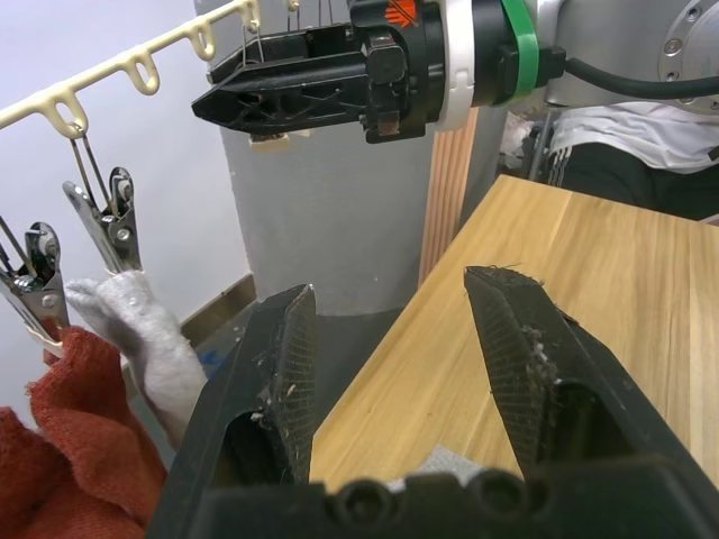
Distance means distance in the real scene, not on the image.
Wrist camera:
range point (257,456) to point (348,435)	28.2 centimeters
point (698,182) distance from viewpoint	87.9 centimeters
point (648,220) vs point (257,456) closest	Point (257,456)
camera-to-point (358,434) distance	33.2 centimeters
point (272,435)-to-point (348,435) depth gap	26.6 centimeters
